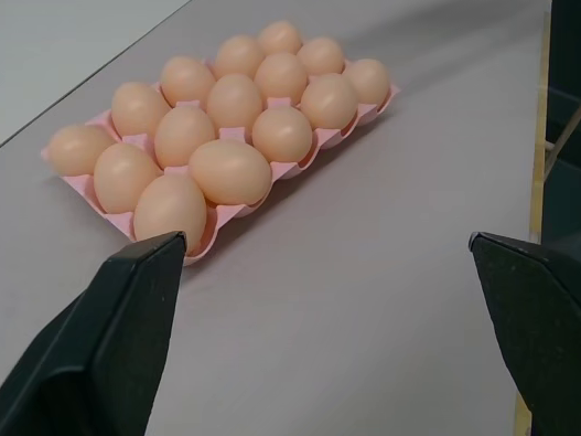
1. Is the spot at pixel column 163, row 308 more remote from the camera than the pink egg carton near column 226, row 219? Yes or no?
No
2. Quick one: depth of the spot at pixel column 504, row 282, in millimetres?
90 mm
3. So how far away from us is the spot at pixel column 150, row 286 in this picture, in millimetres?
78 mm
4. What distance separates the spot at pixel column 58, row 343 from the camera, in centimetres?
6.1 cm
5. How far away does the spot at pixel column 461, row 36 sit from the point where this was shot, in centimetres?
44.1 cm
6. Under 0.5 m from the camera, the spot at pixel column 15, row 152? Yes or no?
Yes
